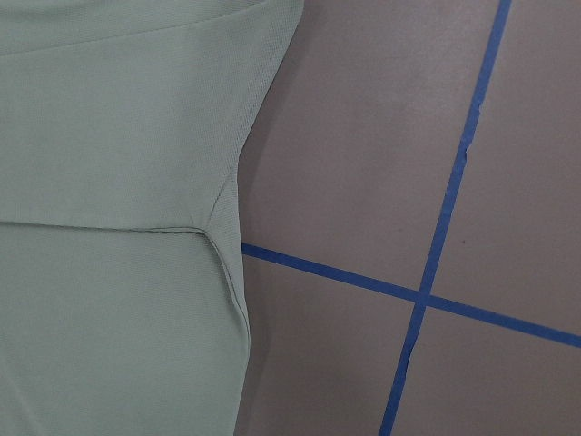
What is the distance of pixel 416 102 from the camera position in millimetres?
370

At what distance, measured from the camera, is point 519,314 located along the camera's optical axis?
360 mm

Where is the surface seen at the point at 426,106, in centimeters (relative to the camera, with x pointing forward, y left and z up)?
(36.9, -11.8, 9.7)

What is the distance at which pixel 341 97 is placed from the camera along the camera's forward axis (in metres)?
0.373

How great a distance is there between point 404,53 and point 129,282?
318 millimetres

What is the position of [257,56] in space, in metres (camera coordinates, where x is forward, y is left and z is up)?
(0.376, 0.031, 0.143)

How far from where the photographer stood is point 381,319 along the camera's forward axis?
36.6 centimetres

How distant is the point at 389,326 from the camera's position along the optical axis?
0.365m

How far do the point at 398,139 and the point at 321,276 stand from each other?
5.44 inches

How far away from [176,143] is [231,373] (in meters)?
0.209

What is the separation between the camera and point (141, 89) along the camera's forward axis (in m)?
0.378

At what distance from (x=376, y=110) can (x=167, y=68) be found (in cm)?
19.0

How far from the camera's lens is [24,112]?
0.382 meters

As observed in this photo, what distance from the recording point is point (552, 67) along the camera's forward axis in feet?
1.197

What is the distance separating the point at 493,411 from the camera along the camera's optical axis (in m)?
0.359

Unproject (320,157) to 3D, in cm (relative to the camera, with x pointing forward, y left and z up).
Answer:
(37.2, -2.5, 5.2)

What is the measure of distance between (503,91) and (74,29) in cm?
38.9
